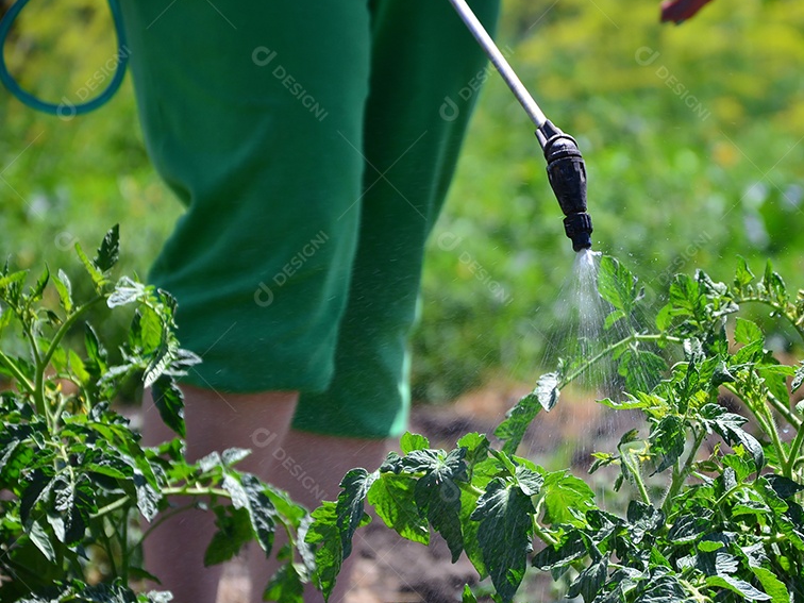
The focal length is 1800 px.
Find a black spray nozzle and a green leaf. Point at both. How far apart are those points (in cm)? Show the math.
Black spray nozzle: pixel (568, 182), depth ≈ 125.9 cm
Green leaf: pixel (504, 533), depth ≈ 115.6 cm
Difference in the image plane ≈ 24.0 cm
Depth difference = 125.9 − 115.6 = 10.3 cm
Straight-line distance = √(difference in the image plane² + depth difference²) = √(24.0² + 10.3²) = 26.1 cm
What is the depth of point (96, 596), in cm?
128.4
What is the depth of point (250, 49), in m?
1.421
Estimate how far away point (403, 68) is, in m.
1.581
